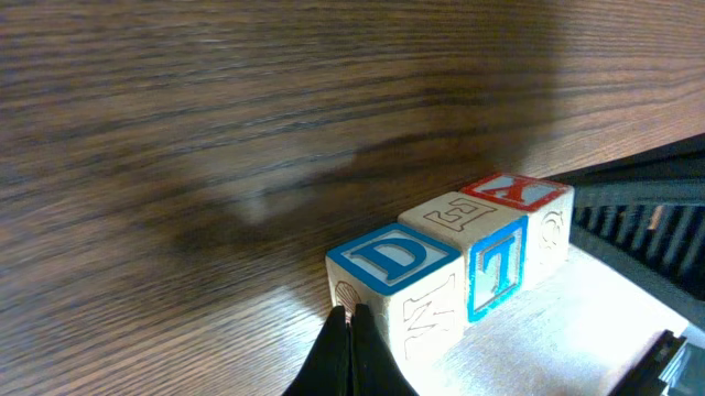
[request] How much extra depth does the spot at pixel [362, 125] have over the spot at pixel [185, 194]?
A. 1.2 centimetres B. 2.4 centimetres
[reply] B
[request] Check whether the distance from the camera to the spot at pixel [381, 265] exceeds 20 centimetres.
A. No B. Yes
[reply] A
[request] Determine whether the spot at pixel [158, 289] is located at a distance greater than 15 centimetres from the camera.
A. Yes B. No
[reply] B
[request] Find the distance between the spot at pixel [185, 194] and the spot at pixel [158, 289].
A. 1.3 centimetres B. 2.4 centimetres
[reply] B
[request] how far away is the spot at pixel [650, 90] from the camera in this shot
A. 22.5 centimetres B. 14.0 centimetres
[reply] A
[request] Tell which is farther away: the spot at pixel [427, 374] or the spot at pixel [49, 100].
A. the spot at pixel [427, 374] B. the spot at pixel [49, 100]
[reply] A
[request] Measure how far the spot at pixel [49, 100] and the spot at pixel [362, 125] are from each other.
A. 7.2 centimetres B. 14.6 centimetres
[reply] A
